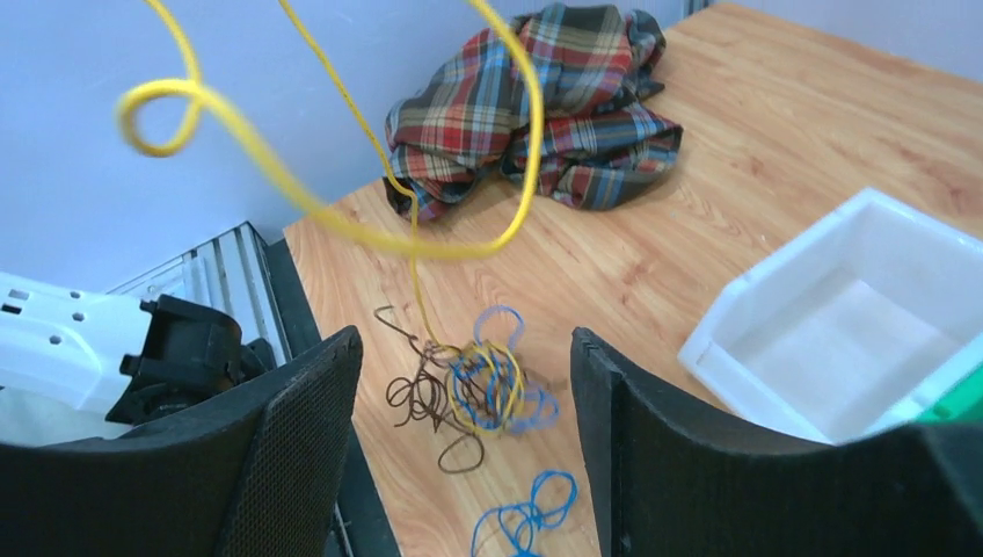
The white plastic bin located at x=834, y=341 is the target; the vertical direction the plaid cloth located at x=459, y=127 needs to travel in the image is down.
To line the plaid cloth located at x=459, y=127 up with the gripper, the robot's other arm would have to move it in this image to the right.
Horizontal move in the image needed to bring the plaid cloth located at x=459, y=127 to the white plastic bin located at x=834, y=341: right.
